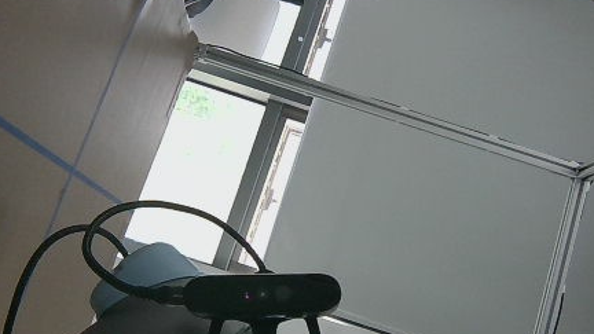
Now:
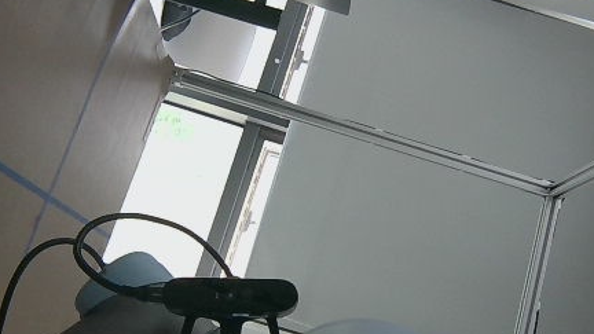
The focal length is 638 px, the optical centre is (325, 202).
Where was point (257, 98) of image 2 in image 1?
[281, 74]
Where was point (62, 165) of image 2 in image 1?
[86, 140]
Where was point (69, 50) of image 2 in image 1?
[94, 23]
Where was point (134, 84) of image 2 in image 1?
[158, 60]
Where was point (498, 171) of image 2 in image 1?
[524, 152]
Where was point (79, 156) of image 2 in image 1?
[103, 130]
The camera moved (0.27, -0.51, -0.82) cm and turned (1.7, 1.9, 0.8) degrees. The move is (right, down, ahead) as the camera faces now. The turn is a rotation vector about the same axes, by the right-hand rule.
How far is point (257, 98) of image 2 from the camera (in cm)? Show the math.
Match in image 1: (281, 74)
Lens distortion: small
With the camera's turn undone = (281, 74) rotated by (-1.7, -1.9, -0.8) degrees = (258, 94)
Parallax in y = 94 − 98 = -4 px, too small to triangulate
Depth ≈ 143.5 cm
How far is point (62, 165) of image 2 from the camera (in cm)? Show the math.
Match in image 1: (86, 140)
Lens distortion: small
With the camera's turn undone = (86, 140) rotated by (-1.7, -1.9, -0.8) degrees = (61, 162)
Parallax in y = 162 − 165 = -3 px, too small to triangulate
Depth ≈ 98.5 cm
